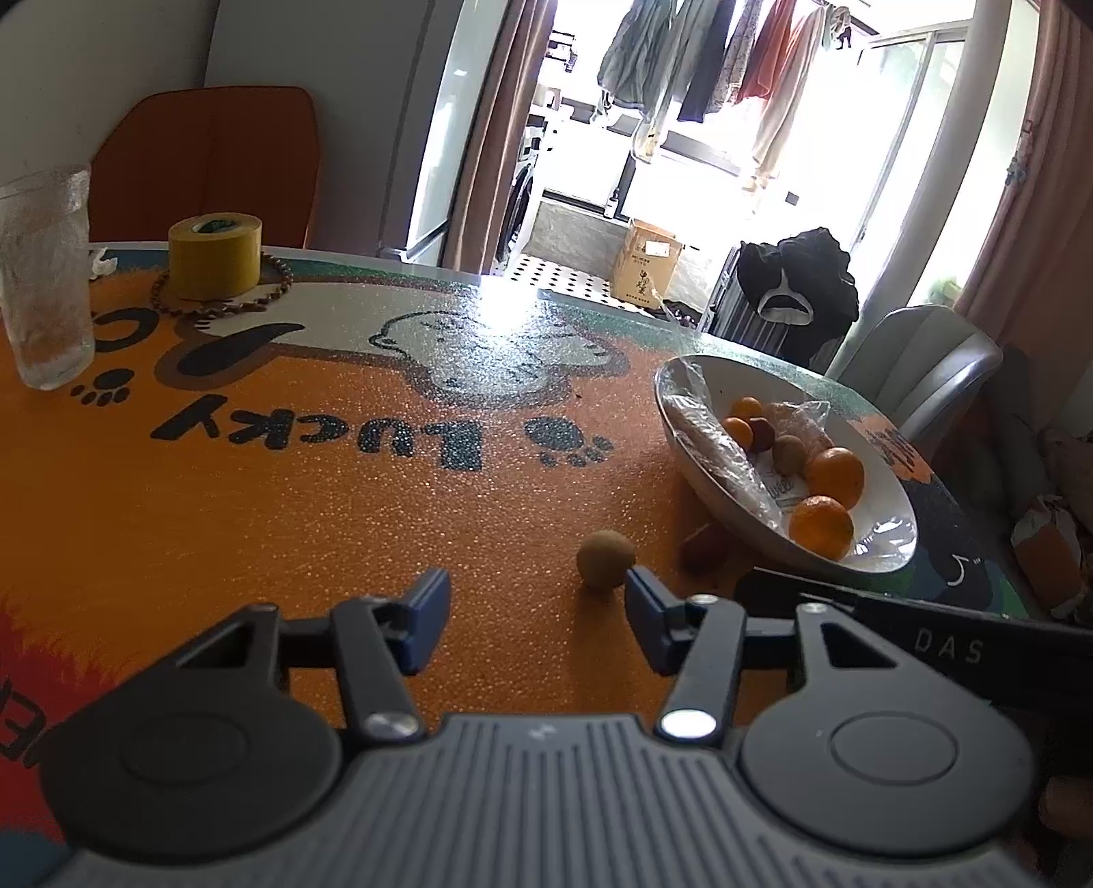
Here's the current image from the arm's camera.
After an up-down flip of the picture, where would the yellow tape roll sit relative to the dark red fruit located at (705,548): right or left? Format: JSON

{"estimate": "left"}

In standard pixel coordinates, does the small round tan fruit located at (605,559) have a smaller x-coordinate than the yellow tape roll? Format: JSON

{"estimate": "no"}

